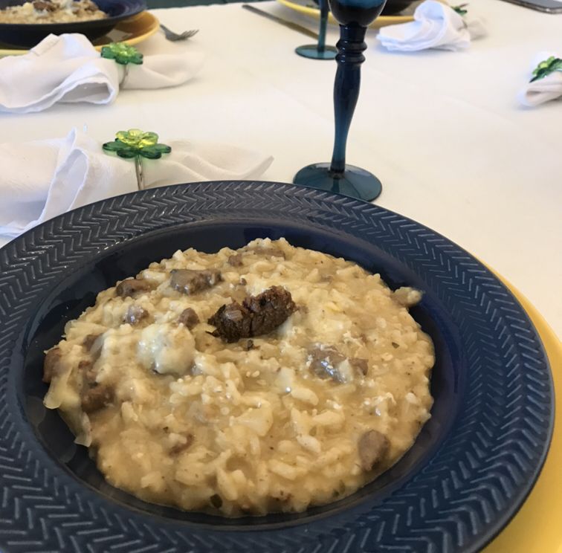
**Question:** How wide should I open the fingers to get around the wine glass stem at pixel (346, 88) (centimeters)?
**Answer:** 1.8 centimeters

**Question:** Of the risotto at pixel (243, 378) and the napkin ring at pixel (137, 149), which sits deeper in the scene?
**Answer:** the napkin ring

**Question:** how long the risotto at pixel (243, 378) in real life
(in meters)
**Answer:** 0.210 meters

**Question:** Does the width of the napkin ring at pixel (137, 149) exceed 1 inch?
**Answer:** yes

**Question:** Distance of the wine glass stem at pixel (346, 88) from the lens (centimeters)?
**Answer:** 65.8 centimeters

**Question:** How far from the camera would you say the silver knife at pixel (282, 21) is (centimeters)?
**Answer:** 109.9 centimeters

